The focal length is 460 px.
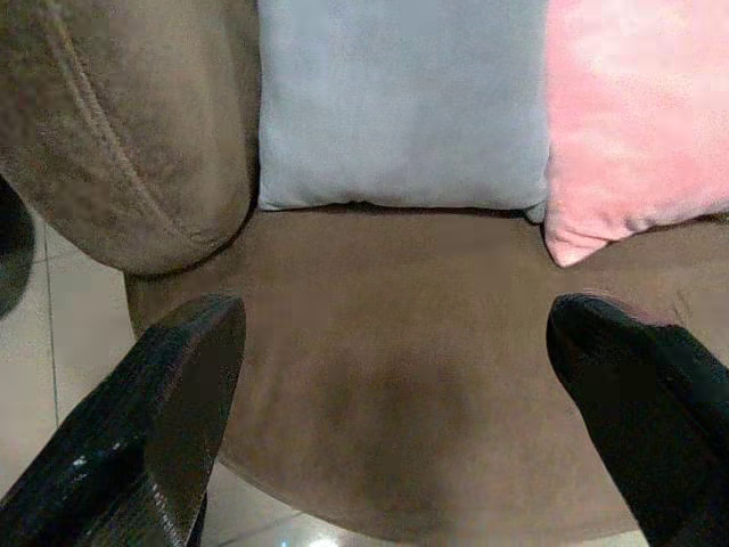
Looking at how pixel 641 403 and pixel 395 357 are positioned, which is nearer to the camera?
pixel 641 403

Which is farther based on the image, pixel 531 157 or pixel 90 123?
pixel 531 157

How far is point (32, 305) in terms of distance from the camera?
822mm

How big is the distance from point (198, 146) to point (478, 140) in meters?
0.223

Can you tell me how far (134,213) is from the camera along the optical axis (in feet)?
1.021

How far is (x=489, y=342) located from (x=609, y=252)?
0.132 metres

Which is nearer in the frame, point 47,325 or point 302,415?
point 302,415

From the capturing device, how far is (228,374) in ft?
0.307

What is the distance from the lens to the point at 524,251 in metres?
0.375

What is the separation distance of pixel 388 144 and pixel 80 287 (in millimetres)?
716

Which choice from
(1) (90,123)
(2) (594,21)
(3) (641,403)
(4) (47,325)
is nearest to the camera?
(3) (641,403)

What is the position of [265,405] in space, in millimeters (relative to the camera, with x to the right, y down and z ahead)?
(-71, 99, 340)

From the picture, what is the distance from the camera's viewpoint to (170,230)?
13.53 inches

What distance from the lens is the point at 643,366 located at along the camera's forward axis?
7.1 cm

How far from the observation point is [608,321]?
3.17 inches

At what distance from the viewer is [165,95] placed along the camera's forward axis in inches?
12.67

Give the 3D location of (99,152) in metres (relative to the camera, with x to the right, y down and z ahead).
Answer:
(-0.159, -0.072, 0.278)

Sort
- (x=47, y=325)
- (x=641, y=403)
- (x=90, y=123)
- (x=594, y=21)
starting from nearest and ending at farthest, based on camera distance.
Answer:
(x=641, y=403)
(x=90, y=123)
(x=594, y=21)
(x=47, y=325)

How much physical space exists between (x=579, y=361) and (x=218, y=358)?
70mm

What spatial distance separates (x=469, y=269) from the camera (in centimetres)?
36.8

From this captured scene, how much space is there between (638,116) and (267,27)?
28.4 centimetres

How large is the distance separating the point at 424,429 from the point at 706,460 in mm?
275

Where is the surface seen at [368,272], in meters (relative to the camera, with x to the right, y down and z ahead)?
(0.005, 0.002, 0.374)
